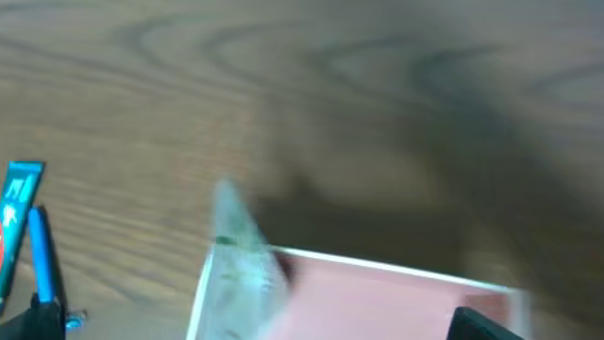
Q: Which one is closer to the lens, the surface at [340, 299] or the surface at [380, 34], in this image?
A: the surface at [340, 299]
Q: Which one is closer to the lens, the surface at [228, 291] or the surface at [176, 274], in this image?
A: the surface at [228, 291]
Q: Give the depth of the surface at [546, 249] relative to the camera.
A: 36.0 cm
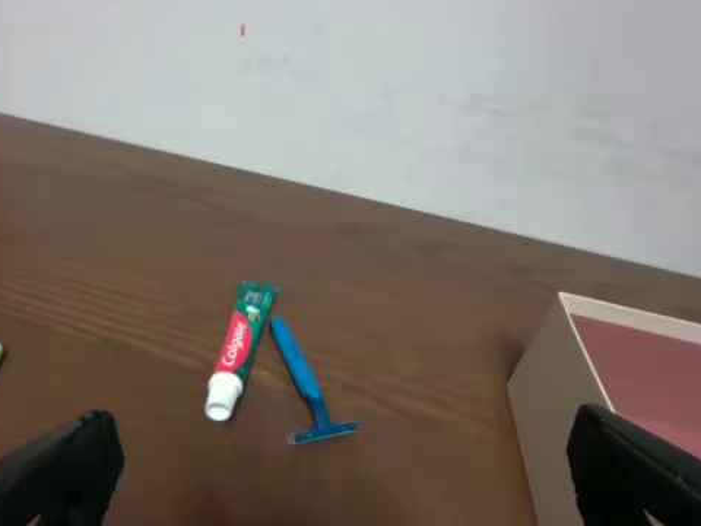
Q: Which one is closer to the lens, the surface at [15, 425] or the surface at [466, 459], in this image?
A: the surface at [15, 425]
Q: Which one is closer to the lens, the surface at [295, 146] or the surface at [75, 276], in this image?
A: the surface at [75, 276]
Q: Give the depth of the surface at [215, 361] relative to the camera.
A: 32.9 cm
